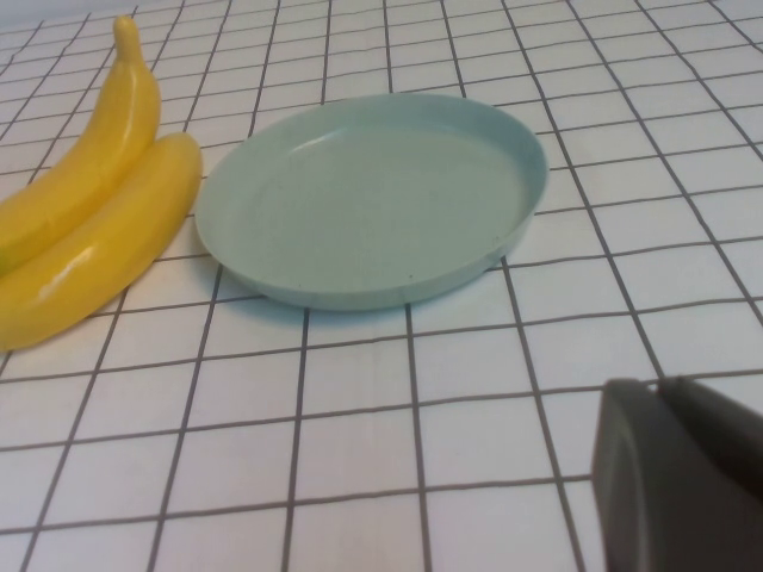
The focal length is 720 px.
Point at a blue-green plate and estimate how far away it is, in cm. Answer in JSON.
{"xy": [371, 197], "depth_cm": 40.6}
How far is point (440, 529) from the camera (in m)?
0.25
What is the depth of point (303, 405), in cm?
29.9
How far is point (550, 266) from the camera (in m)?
0.35
